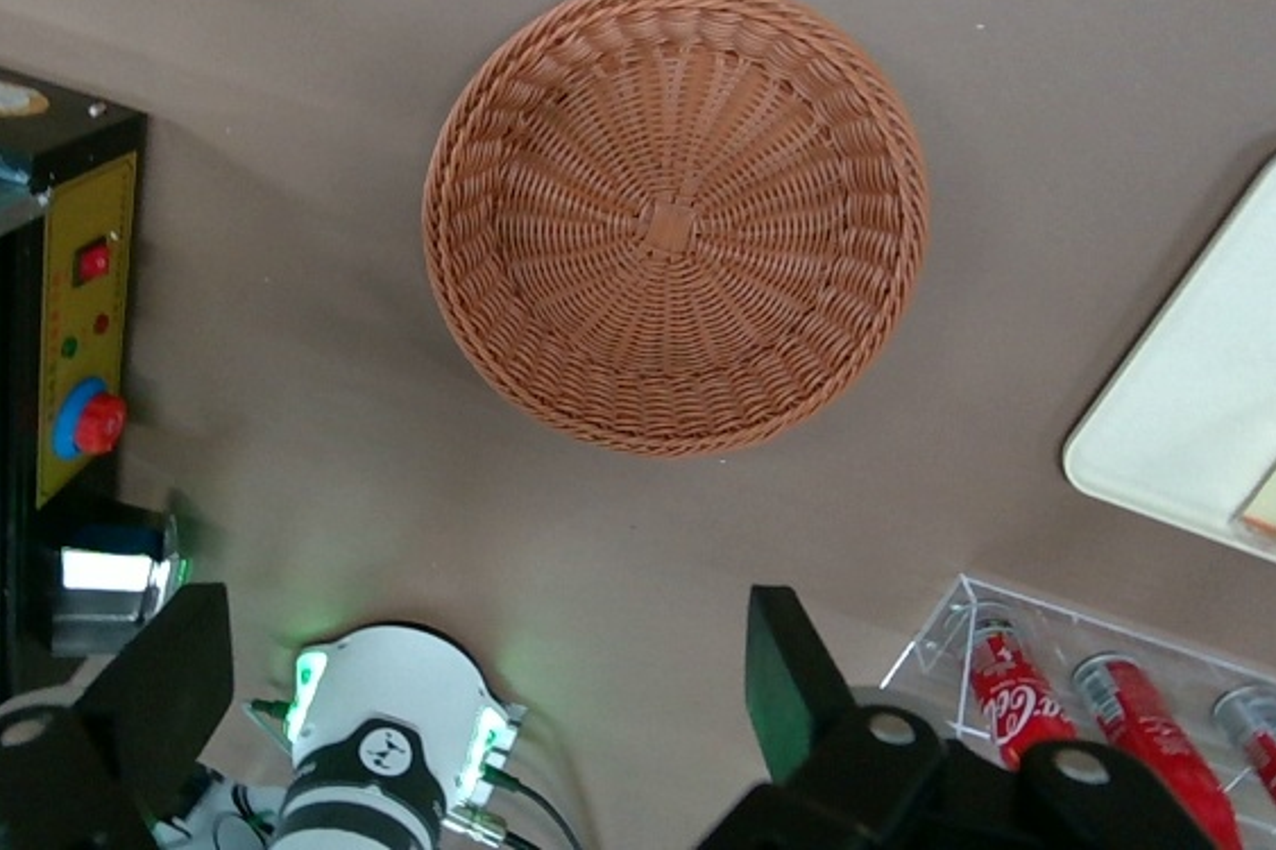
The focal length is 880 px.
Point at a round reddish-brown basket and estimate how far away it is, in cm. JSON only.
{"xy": [678, 187], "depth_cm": 54.3}
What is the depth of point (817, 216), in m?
0.54
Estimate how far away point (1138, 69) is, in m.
0.50
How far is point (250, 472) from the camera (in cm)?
68.7
